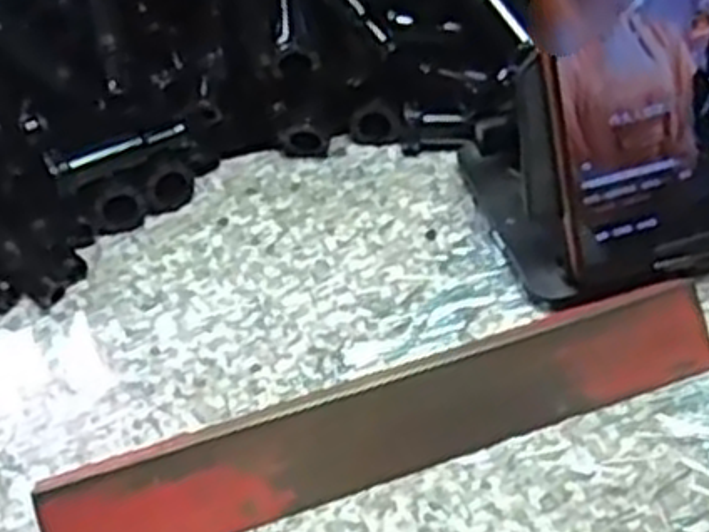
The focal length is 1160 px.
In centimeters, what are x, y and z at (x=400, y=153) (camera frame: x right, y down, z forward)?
(2.3, -5.6, 57.4)

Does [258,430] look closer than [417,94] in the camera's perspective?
Yes

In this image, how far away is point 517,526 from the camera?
41.4cm

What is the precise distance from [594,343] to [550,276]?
50 millimetres

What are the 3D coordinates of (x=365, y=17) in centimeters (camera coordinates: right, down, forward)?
(0.5, -11.9, 55.0)

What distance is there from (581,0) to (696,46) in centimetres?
5.3

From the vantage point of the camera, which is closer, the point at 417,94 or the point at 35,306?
the point at 35,306

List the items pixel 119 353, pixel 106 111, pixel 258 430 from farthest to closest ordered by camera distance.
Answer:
1. pixel 106 111
2. pixel 119 353
3. pixel 258 430

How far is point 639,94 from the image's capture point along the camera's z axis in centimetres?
45.3

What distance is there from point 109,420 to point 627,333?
0.678 feet

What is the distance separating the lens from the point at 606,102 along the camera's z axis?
452 mm

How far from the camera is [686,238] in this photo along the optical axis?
18.83 inches

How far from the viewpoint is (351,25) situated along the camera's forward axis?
21.67 inches

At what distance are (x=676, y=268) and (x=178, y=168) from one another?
0.23 meters

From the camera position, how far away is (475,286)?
503 mm

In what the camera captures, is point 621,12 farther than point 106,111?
No

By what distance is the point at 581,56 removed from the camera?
444 millimetres

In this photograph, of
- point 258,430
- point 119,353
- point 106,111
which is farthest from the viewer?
point 106,111

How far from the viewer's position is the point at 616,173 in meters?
0.46

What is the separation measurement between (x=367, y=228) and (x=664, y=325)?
146 mm

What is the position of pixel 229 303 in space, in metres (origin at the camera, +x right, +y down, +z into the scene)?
(-0.054, 0.016, 0.505)

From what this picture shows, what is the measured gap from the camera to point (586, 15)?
0.44 meters

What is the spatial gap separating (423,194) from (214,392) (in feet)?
0.48
